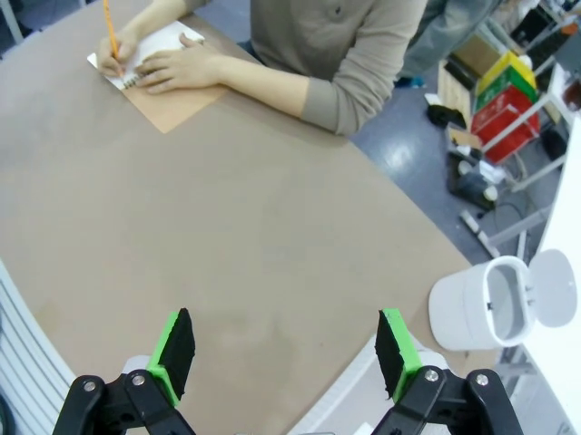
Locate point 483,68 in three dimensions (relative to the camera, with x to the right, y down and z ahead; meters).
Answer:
(1.613, -1.318, 2.226)

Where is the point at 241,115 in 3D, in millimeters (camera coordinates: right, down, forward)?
(-88, -191, 551)

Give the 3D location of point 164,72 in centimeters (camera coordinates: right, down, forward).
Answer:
(-22.3, -26.9, 50.9)

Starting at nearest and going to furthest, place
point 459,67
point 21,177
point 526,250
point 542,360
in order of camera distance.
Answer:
1. point 21,177
2. point 542,360
3. point 526,250
4. point 459,67

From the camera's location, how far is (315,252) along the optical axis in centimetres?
50.2

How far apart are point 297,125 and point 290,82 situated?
8.0 cm

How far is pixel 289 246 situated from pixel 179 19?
557 millimetres

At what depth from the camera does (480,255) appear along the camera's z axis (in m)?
1.743

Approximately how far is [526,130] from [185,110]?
2064 mm

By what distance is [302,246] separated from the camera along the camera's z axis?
500mm

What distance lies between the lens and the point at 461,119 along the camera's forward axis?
201.4 centimetres

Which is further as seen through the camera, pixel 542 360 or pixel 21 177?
pixel 542 360

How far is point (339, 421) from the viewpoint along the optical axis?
41.9 centimetres

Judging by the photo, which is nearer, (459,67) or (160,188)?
(160,188)

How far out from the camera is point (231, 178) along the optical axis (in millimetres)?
508

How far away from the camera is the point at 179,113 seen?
20.61 inches

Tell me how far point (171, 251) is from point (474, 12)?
181.6 centimetres

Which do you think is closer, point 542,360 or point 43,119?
point 43,119

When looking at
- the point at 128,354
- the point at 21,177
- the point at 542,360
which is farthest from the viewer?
the point at 542,360

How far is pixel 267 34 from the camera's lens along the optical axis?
2.262 feet

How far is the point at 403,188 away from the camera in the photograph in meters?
1.737

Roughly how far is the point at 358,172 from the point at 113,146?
420 mm

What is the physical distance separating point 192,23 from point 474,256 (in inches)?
71.63
